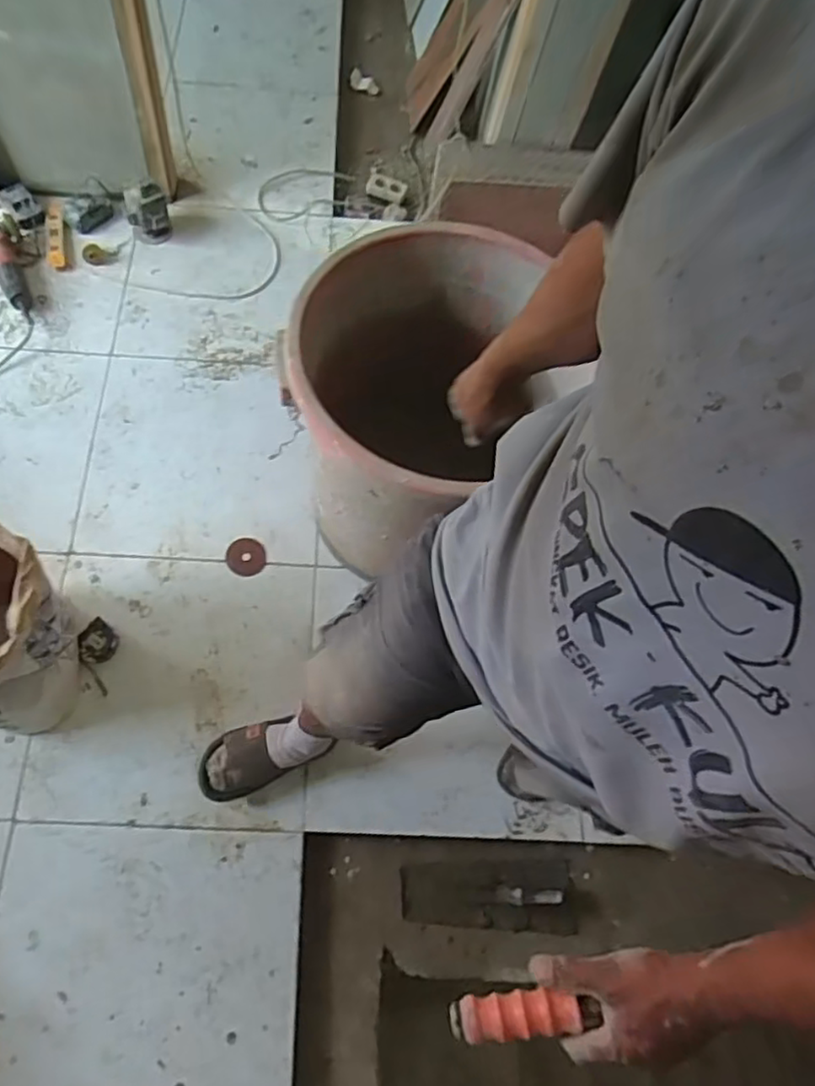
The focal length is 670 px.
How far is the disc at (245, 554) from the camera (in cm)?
135.5
